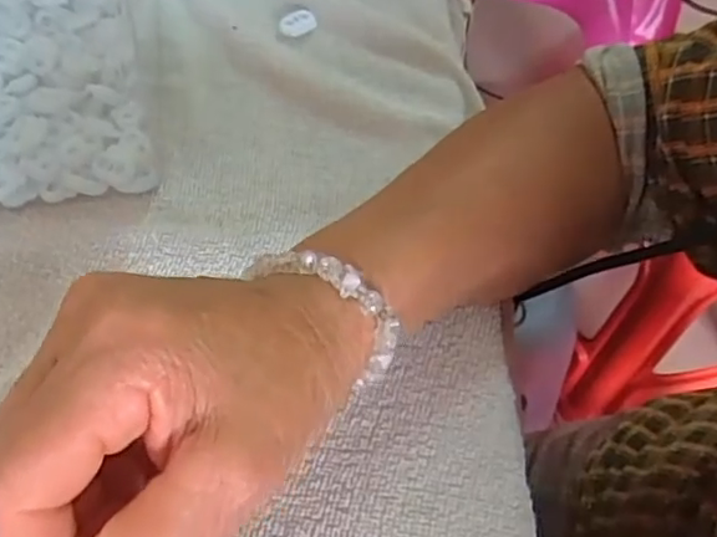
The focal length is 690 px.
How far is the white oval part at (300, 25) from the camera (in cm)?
40.4
